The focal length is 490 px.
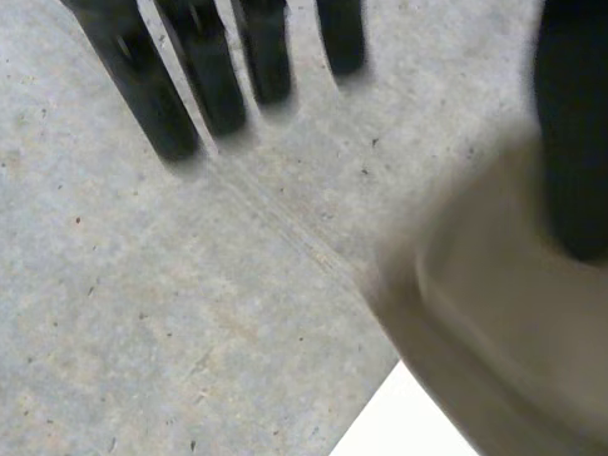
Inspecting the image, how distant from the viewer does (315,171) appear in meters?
0.524

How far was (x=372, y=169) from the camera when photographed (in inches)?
21.07

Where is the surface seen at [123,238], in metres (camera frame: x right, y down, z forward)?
(-0.168, 0.010, 0.474)

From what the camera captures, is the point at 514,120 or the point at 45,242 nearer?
the point at 45,242

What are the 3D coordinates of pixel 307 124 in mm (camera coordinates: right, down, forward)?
(5, -113, 537)

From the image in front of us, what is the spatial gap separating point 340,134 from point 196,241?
0.193 m

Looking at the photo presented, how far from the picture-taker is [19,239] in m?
0.460

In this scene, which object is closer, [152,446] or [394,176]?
[152,446]

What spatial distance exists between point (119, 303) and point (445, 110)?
410 millimetres

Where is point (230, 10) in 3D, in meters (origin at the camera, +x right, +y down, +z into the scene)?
(-0.083, -0.247, 0.560)

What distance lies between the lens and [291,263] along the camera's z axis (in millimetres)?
493

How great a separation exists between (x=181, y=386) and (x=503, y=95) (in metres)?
0.490

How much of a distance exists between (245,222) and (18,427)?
256 millimetres

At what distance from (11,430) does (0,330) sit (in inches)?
3.26

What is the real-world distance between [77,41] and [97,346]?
310 millimetres

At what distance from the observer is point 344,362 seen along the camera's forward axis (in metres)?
0.476

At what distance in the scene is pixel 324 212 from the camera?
514 millimetres

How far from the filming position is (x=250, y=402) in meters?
0.453

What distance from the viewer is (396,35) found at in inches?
23.16

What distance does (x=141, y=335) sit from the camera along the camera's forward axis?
454mm
